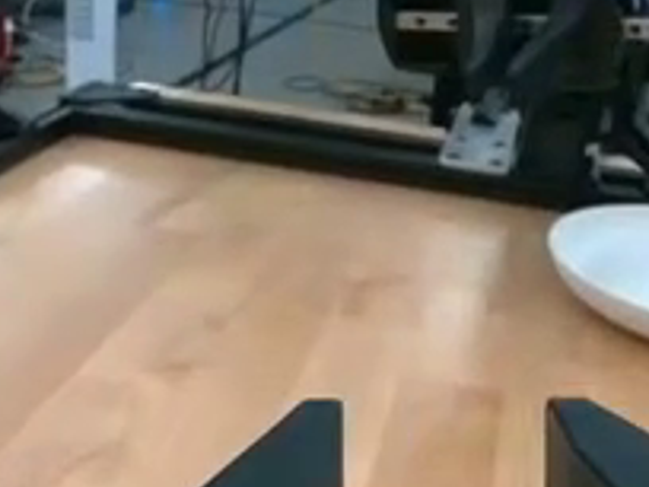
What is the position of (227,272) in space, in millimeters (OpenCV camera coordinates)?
(-53, 16, 576)

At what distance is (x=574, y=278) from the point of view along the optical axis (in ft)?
1.818

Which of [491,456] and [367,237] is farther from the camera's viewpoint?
[367,237]

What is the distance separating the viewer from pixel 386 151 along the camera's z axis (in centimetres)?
77.6

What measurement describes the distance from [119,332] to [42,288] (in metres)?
0.063

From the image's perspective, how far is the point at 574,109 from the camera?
2.355 ft

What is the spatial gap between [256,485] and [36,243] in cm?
53.3

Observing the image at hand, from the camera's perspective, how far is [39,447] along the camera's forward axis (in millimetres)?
402

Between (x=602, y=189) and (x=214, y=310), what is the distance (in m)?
0.341

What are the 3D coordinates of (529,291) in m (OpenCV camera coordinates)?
(0.119, 0.028, 0.591)

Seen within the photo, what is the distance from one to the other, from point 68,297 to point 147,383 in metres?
0.095

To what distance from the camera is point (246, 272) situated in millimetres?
579

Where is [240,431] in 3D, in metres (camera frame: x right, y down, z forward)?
(-0.034, 0.078, 0.426)

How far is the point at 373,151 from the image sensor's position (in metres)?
0.771

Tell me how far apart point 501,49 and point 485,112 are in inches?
12.65

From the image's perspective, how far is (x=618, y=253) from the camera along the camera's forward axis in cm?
62.6

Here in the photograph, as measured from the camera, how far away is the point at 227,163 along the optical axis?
755 mm

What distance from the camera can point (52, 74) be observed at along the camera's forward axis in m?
3.920

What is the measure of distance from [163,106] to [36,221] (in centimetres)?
23.5
